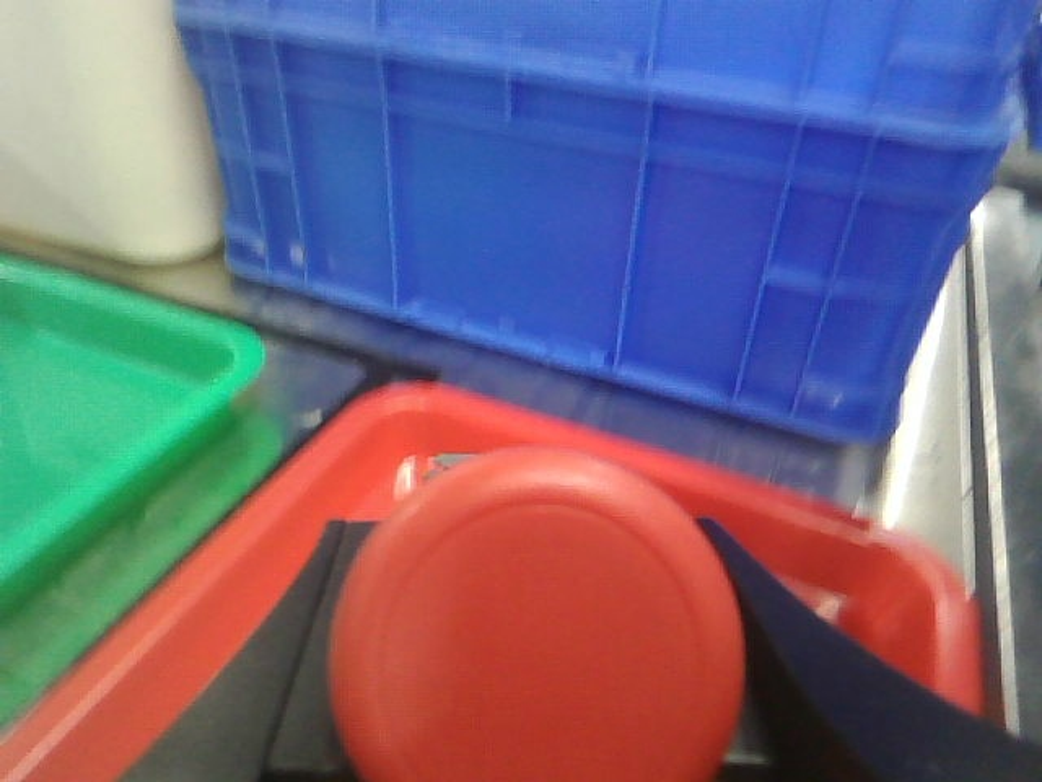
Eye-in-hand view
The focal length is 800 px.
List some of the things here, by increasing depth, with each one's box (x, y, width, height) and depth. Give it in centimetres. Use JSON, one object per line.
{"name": "red plastic bin", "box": [0, 383, 982, 399], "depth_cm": 30.3}
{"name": "blue plastic crate", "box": [177, 0, 857, 440], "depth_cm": 36.0}
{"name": "green plastic bin", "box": [0, 254, 264, 363], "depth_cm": 42.0}
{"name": "white container", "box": [0, 0, 223, 264], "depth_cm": 47.8}

